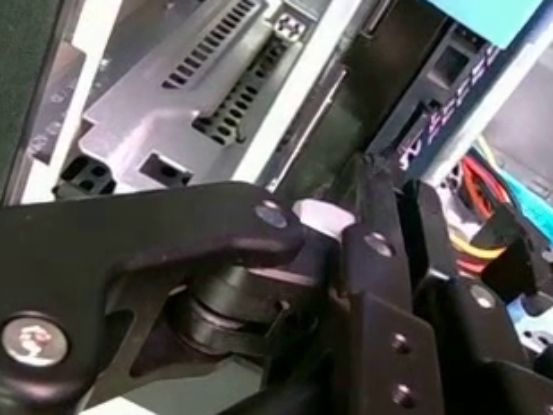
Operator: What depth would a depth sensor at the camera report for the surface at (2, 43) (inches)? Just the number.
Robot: 6
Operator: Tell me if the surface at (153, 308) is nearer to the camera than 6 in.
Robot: yes
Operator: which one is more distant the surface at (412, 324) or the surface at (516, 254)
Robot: surface at (516, 254)
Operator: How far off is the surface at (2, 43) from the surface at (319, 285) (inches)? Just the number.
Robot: 3
